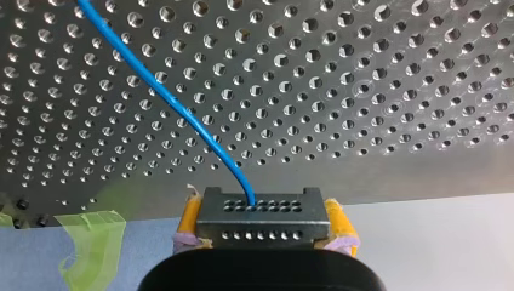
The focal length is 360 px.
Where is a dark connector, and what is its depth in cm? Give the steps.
Position in the image: (261, 224)
Endpoints: (197, 217), (329, 218)
Apparent size = √((329 - 197)² + (218 - 217)²) = 132 px
Real size ≈ 3.9 cm
Depth = focal length · real size / apparent size = 360 · 3.9 / 132 = 10.6 cm
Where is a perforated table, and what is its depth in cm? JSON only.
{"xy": [388, 91], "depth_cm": 24.3}
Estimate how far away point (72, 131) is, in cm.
28.4
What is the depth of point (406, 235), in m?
0.505
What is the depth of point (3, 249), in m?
0.523
